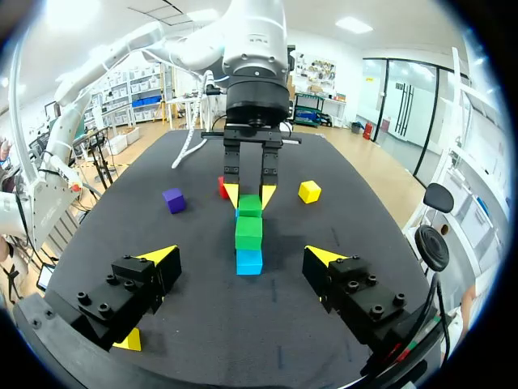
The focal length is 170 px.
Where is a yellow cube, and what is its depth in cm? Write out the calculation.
Position in the image: (310, 190)
Edge pixels: (309, 181), (309, 203)
Apparent size = 203 - 181 = 22 px
Actual size ≈ 4.3 cm
Depth = focal length × actual size / apparent size = 170 × 4.3 / 22 = 33.2 cm
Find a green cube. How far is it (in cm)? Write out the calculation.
Position in the image: (248, 228)
Edge pixels: (236, 228), (261, 230)
Apparent size = √((261 - 236)² + (230 - 228)²) = 25 px
Actual size ≈ 2.8 cm
Depth = focal length × actual size / apparent size = 170 × 2.8 / 25 = 19.0 cm
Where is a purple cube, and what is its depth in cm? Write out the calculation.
Position in the image: (173, 196)
Edge pixels: (170, 189), (180, 211)
Apparent size = √((180 - 170)² + (211 - 189)²) = 24 px
Actual size ≈ 4.1 cm
Depth = focal length × actual size / apparent size = 170 × 4.1 / 24 = 29.0 cm
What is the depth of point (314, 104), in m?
3.753
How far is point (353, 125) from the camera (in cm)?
373.3
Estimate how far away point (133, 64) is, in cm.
274.1
